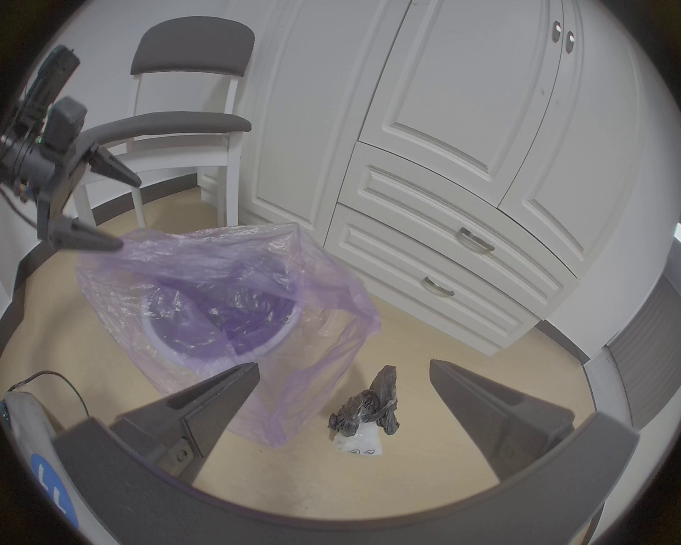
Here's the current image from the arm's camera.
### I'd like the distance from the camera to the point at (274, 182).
585 mm

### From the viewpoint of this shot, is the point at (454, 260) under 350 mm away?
Nope

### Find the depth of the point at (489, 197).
356 mm

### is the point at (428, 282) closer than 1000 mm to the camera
Yep

